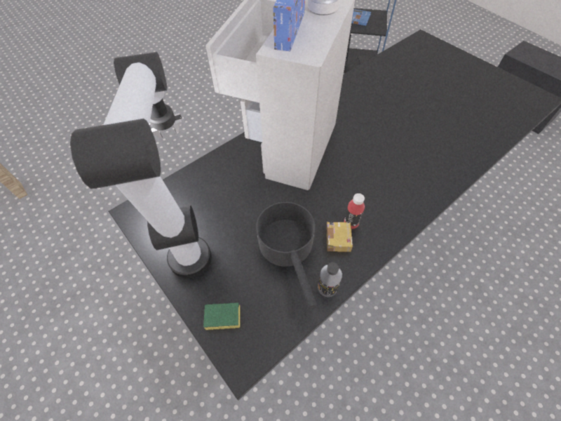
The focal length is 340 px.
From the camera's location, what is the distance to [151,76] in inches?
32.38

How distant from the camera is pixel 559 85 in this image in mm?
2089

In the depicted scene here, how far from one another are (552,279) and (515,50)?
1485 millimetres

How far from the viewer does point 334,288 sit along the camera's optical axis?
2.978ft

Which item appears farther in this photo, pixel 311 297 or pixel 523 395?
pixel 523 395

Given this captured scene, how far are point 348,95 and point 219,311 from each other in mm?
1023

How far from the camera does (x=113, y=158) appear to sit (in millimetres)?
511

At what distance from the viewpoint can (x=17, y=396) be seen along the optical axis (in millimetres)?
1501

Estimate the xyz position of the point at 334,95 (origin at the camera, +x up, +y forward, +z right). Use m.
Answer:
(0.376, 1.115, 0.177)

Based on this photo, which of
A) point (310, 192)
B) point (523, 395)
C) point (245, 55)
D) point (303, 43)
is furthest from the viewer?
point (523, 395)

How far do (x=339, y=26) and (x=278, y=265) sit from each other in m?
0.67

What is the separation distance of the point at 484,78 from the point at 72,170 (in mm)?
2373

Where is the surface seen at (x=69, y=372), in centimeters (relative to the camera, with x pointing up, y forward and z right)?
(-73.4, 155.3, -95.7)

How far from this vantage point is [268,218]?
1063 millimetres

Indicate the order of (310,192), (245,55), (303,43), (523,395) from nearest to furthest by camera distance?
(303,43) → (245,55) → (310,192) → (523,395)

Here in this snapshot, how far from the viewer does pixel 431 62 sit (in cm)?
156.6

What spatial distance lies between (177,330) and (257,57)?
133.4 centimetres

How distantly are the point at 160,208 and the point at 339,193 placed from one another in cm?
64.7

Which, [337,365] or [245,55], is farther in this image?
[337,365]

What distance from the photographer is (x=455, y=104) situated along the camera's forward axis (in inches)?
55.29

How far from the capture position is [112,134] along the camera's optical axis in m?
0.51

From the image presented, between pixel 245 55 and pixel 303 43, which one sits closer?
pixel 303 43

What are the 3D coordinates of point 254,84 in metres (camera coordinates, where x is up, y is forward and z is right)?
(0.333, 0.905, -0.070)
